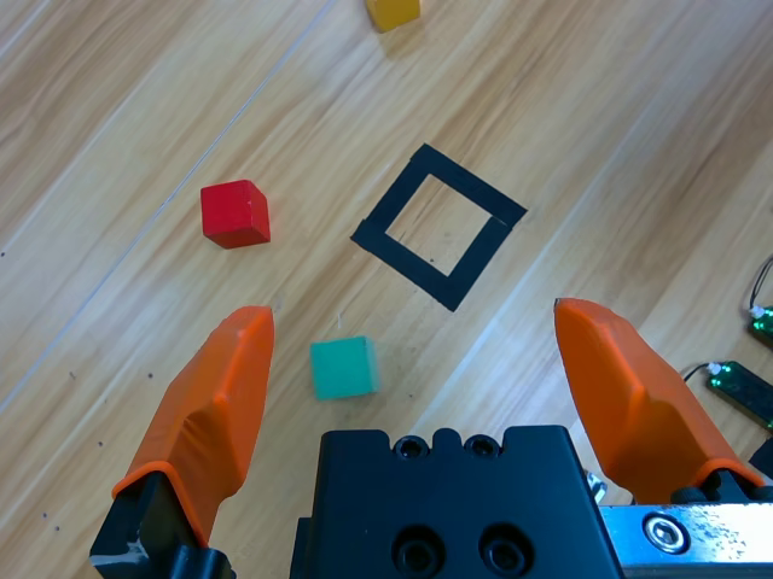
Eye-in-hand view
I want to know how far the small board at pixel [739, 389] is from the camera.
32.5 cm
In the real world, how wide is the red cube at pixel [236, 214]?
5.2 cm
When you look at this picture and think about how far things are from the camera, which would you say is nearer, the teal-green cube at pixel [344, 368] or the black tape square at pixel [474, 183]?
The teal-green cube
